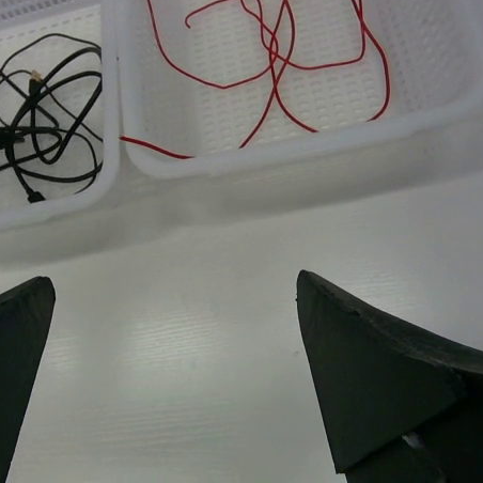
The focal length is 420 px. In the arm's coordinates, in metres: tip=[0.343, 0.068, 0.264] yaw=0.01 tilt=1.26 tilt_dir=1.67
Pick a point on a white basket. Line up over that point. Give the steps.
White basket: at (419, 12)
Going straight down, the gripper lands at: (256, 349)
Offset right in the image ≈ 0.162 m
Offset up in the image ≈ 0.256 m
Image right, in the arm's axes = (cos(yaw), sin(yaw)) = (cos(0.01), sin(0.01)) = (1.000, 0.010)
Image up, in the arm's axes = (-sin(yaw), cos(yaw)) = (-0.010, 1.000)
Move = offset right × image right + offset up × image up = 0.162 × (1.000, 0.010) + 0.256 × (-0.010, 1.000) = (0.159, 0.258) m
Goal = tip + move = (0.343, 0.068) + (0.159, 0.258) = (0.502, 0.326) m
Distance to move = √(0.159² + 0.258²) = 0.303 m
Lined up to begin with (within 0.02 m)? 0.303 ≥ 0.02, so no
